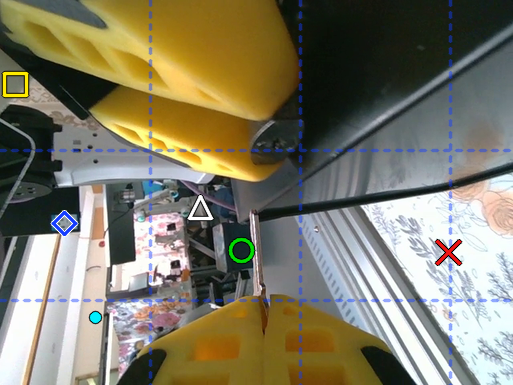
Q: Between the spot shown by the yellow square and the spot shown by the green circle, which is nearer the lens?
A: spot shown by the yellow square
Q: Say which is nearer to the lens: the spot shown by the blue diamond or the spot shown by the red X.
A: spot shown by the red X
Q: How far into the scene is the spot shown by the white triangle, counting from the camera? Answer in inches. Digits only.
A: 57.6
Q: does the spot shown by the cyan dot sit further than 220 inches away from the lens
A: No.
